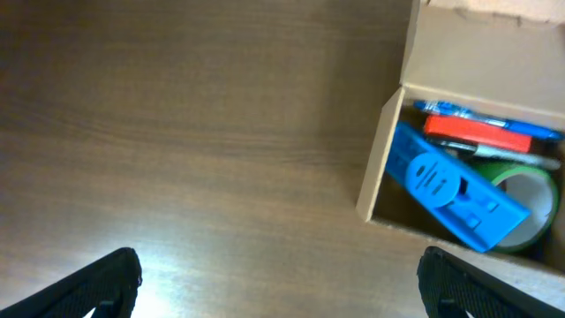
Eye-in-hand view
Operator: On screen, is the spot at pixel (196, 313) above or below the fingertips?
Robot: The spot at pixel (196, 313) appears below the fingertips in the photo.
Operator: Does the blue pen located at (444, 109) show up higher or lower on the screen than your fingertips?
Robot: In the camera image, the blue pen located at (444, 109) appears higher than the fingertips.
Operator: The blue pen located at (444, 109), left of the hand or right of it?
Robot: My answer: right.
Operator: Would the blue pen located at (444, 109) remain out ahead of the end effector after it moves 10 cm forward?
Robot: yes
